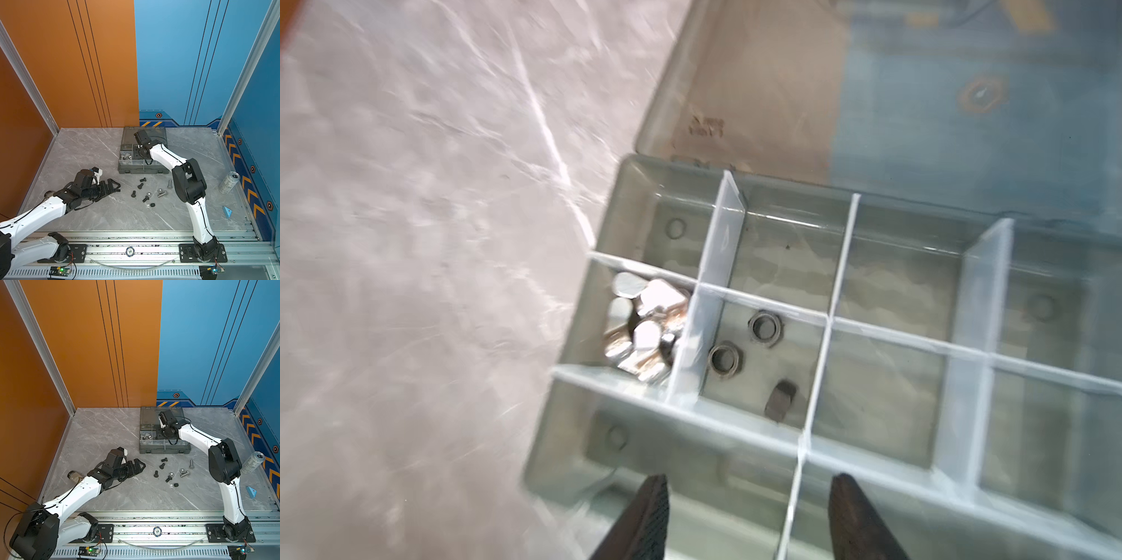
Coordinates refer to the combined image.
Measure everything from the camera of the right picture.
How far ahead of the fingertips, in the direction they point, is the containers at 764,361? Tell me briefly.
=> About 0.135 m.
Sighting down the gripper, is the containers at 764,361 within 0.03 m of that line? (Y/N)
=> N
